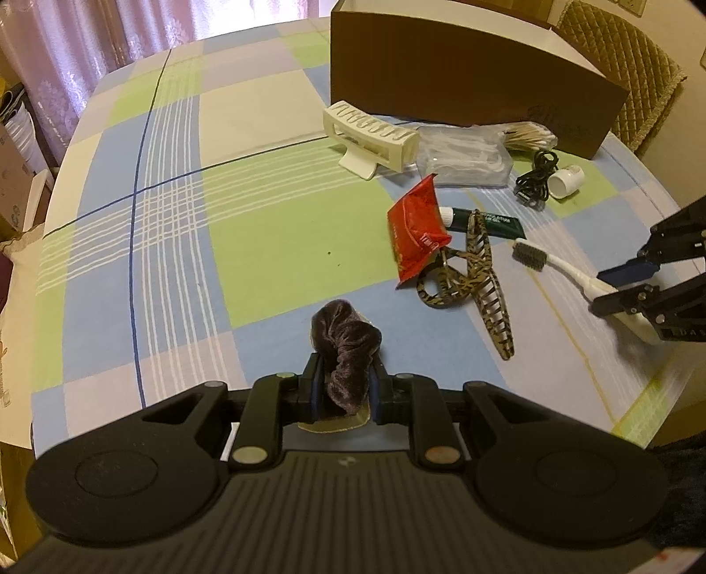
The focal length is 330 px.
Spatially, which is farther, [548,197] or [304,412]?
[548,197]

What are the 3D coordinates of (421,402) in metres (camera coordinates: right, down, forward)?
(0.020, 0.034, 0.086)

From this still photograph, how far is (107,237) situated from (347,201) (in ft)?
0.716

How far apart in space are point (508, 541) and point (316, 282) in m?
0.196

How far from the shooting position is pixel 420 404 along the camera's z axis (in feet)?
0.277

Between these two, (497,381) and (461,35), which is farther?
(461,35)

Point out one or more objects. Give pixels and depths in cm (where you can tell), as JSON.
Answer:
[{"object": "curtains", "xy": [88, 58]}, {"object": "tablecloth", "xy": [274, 230], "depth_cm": 24.3}]

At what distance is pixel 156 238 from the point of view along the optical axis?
237mm

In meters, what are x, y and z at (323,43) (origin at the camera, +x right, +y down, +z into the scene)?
(-0.041, -0.394, 0.442)

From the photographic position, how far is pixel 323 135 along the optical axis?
12.07 inches

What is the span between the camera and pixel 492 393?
0.292ft

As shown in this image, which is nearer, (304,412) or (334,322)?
(304,412)

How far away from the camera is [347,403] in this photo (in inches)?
4.93

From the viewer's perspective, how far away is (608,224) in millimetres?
265

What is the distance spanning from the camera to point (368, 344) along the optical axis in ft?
0.458

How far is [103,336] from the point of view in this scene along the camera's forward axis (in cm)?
19.3

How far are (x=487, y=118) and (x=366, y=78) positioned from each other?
13.9cm

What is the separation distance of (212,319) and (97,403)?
0.362ft
